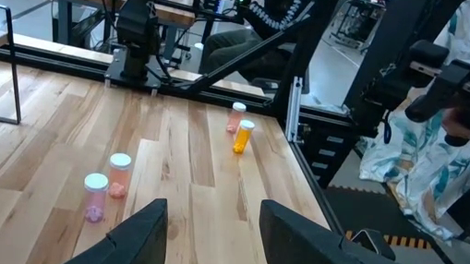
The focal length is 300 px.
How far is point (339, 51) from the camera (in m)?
5.048
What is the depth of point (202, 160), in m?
0.537
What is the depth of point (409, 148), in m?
2.480
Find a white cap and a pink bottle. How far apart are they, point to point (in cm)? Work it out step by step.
White cap: at (96, 181), depth ≈ 34.3 cm
Pink bottle: at (236, 114), depth ≈ 62.1 cm
Difference across the image ≈ 23.5 cm
Depth difference = 62.1 - 34.3 = 27.8 cm
Distance = √(difference across the image² + depth difference²) = √(23.5² + 27.8²) = 36.4 cm
